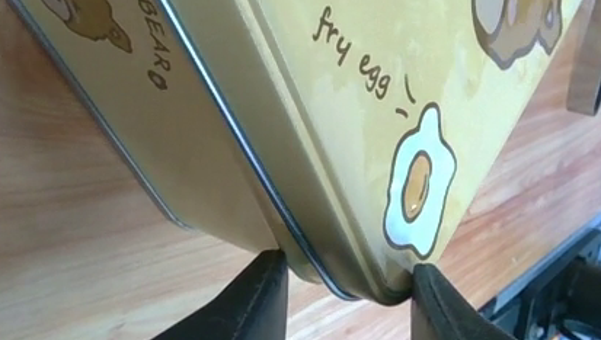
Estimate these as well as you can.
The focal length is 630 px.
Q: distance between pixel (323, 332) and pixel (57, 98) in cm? 14.9
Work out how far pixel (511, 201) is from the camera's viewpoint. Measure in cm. 38.9
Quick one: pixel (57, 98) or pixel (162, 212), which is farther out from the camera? pixel (162, 212)
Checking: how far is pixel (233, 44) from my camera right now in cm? 9.5
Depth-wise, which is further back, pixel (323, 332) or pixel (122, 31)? pixel (323, 332)
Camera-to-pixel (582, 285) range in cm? 51.3
